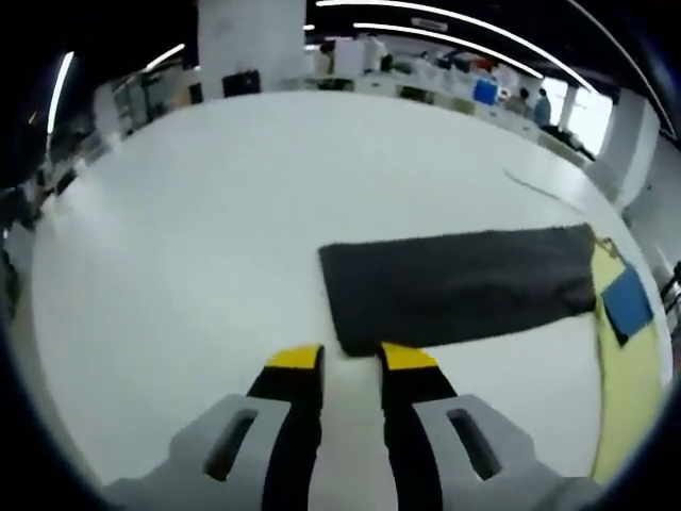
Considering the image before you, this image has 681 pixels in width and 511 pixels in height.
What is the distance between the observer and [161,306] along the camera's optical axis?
14.2 cm

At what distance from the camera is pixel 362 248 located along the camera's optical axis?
0.191m

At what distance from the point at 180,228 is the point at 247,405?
24.5 centimetres

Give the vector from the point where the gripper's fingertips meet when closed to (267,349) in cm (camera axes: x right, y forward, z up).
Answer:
(-5.1, 0.7, -1.3)

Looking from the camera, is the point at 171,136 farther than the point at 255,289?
Yes

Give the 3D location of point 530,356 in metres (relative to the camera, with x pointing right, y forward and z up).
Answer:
(0.143, 0.122, -0.082)

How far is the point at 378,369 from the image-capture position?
0.126 meters

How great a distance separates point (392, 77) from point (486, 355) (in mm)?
2482

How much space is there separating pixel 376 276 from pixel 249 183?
0.225m

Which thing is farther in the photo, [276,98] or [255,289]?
[276,98]

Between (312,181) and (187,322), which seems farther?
(312,181)

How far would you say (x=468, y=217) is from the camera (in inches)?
9.16

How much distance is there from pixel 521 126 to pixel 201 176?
2.500 meters

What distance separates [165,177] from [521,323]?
580 mm

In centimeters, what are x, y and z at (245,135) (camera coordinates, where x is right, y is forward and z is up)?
(-24.6, 44.4, 27.7)

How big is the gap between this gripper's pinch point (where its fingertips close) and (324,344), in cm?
2.1

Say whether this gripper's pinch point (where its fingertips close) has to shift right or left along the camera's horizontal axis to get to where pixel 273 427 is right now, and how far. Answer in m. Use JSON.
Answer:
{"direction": "left", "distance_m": 0.018}

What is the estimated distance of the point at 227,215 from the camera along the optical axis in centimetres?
23.1

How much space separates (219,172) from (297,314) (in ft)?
0.970

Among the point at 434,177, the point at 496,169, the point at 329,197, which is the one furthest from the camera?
the point at 496,169

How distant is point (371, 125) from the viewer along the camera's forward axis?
1.492 ft

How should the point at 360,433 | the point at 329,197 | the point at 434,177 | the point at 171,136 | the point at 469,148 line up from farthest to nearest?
the point at 171,136 > the point at 469,148 > the point at 434,177 > the point at 329,197 > the point at 360,433

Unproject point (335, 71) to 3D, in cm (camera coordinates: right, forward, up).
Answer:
(-13.3, 168.9, 176.2)

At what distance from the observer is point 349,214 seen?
233 mm

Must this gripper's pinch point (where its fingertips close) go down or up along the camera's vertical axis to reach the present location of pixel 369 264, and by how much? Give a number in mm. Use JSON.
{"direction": "up", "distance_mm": 41}

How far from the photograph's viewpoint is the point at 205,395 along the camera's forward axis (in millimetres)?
102

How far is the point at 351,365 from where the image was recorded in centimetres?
12.8
